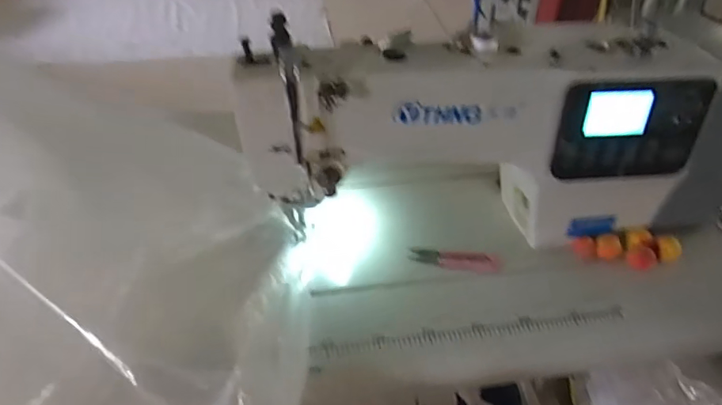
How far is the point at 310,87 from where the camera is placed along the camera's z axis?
427 millimetres

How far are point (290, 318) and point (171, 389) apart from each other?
0.13 m

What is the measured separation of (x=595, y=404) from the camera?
1.03m

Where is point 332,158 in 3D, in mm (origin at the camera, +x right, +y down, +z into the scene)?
(-27, -42, 473)

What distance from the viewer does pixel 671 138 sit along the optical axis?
0.47m

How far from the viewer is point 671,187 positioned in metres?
0.52

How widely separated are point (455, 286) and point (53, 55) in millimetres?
2582

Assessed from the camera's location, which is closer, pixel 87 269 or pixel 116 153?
pixel 87 269

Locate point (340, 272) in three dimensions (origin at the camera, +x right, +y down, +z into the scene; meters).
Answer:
(-0.026, 0.093, 0.650)

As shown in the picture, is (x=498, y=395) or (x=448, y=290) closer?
(x=448, y=290)

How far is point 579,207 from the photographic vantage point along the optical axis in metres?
0.53

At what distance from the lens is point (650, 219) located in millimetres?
549

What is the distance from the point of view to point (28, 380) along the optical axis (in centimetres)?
39.9

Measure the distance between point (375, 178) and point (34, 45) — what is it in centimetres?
245.7

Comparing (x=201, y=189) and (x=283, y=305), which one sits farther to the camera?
(x=201, y=189)

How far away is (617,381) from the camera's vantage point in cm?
96.4

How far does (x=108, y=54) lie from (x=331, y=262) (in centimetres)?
237.2

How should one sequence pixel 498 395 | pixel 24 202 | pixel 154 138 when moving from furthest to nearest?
pixel 154 138
pixel 498 395
pixel 24 202

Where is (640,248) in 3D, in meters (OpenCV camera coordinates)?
(0.316, 0.052, 0.542)

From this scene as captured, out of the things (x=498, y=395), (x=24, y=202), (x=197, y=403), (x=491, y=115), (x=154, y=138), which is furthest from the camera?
(x=154, y=138)

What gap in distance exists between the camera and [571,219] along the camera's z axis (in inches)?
21.21

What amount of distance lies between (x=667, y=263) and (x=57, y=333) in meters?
0.61

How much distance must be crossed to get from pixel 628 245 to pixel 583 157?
0.15m
